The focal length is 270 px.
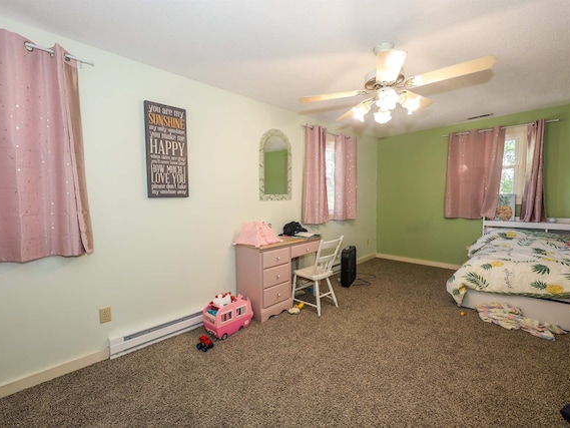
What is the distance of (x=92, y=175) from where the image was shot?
1911 mm

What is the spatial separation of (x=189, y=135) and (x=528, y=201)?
4.26m

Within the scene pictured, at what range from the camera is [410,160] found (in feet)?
15.5

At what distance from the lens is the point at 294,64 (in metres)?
2.18

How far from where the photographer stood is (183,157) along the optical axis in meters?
2.36

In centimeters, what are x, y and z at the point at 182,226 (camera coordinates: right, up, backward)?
(-94, -11, -243)

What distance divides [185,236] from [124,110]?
113 cm

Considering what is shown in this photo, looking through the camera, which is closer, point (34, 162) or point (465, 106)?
point (34, 162)

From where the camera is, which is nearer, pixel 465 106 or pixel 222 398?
pixel 222 398

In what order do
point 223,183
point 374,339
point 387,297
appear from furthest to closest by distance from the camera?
point 387,297 → point 223,183 → point 374,339

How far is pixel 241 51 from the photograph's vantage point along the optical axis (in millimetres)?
1981

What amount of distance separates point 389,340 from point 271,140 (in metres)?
2.38

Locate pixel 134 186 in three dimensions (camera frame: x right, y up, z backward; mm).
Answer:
(-1210, 217, -2120)

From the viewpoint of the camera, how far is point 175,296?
2410 millimetres

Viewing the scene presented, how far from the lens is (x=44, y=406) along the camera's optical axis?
1.54 meters

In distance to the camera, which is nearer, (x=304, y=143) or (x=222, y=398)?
(x=222, y=398)

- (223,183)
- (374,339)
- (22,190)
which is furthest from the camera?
(223,183)

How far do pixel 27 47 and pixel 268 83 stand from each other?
5.62 feet

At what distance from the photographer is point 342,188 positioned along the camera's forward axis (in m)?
4.11

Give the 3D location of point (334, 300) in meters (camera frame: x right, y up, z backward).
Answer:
(0.52, -0.93, -2.89)

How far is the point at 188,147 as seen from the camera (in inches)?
95.7

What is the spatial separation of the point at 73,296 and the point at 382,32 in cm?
277

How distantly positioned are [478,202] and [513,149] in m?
0.83
